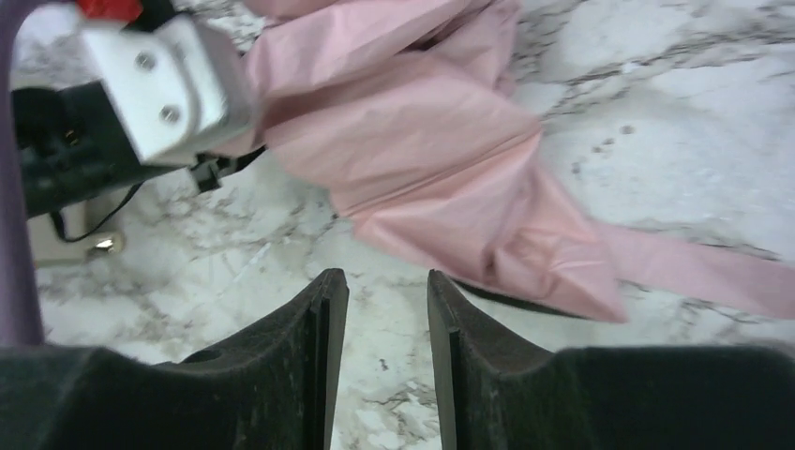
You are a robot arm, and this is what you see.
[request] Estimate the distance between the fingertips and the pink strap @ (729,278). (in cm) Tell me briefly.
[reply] The pink strap @ (729,278) sits 20.0 cm from the gripper's fingertips.
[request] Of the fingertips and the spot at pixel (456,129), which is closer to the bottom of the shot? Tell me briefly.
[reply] The fingertips are closer to the bottom edge than the spot at pixel (456,129).
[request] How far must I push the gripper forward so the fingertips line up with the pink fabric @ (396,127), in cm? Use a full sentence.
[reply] The approach-axis offset between the TCP and the pink fabric @ (396,127) is 8.1 cm.
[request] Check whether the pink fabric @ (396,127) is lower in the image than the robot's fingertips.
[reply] No.
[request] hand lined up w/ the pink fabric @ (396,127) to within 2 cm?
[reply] Yes.
